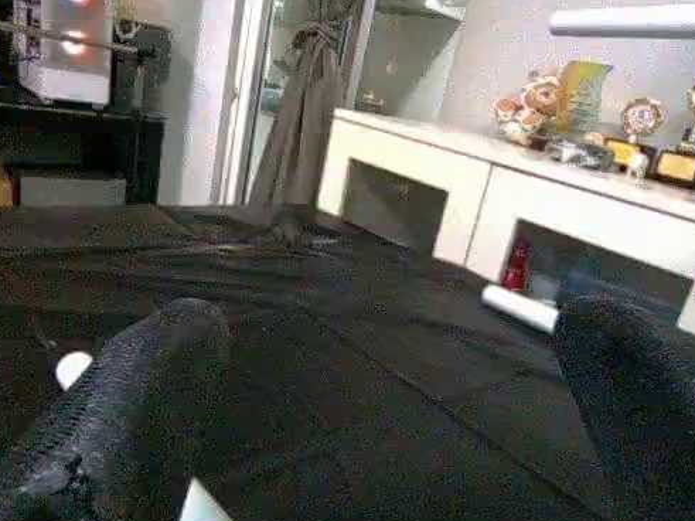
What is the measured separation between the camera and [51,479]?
0.054m

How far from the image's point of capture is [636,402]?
0.077 meters

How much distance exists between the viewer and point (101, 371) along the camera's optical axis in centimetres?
7.1

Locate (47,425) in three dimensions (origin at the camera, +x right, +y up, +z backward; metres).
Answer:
(-0.034, -0.019, -0.062)

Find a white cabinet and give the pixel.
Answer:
[523,200]

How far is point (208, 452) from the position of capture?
1.144 feet

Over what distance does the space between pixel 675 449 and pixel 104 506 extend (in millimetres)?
68

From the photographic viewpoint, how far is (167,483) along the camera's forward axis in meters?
0.070

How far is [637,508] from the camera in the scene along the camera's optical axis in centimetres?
7.6

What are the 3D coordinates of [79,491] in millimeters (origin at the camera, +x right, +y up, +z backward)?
(-26, -23, -54)

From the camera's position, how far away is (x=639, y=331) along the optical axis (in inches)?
3.16

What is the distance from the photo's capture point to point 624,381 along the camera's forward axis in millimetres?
79
